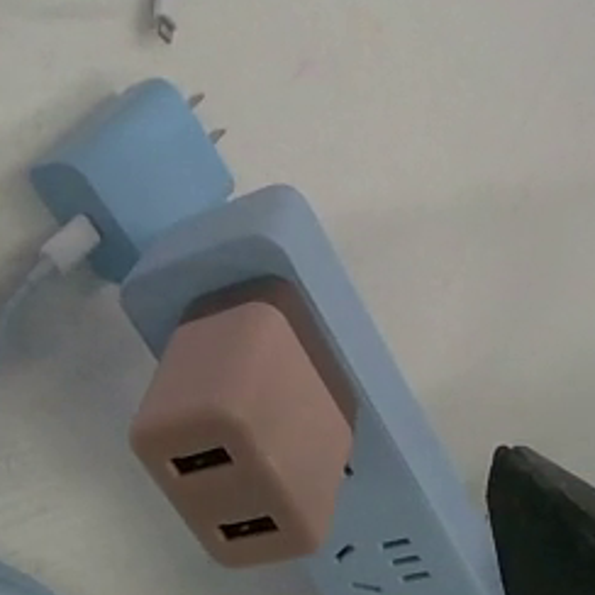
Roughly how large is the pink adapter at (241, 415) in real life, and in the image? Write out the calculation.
Physical span ≈ 4.9 cm
Opposite edges: (183, 326), (323, 541)
Apparent span = sqrt((323 - 183)^2 + (541 - 326)^2) = 257 px
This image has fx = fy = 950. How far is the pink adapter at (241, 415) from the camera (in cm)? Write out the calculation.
Depth = focal length * physical span / apparent span = 950 * 4.9 / 257 = 18.1 cm
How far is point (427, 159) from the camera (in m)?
0.385
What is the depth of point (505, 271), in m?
0.422
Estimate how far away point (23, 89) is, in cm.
26.3
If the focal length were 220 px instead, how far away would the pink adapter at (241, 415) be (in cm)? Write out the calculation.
Depth = focal length * physical span / apparent span = 220 * 4.9 / 257 = 4.2 cm
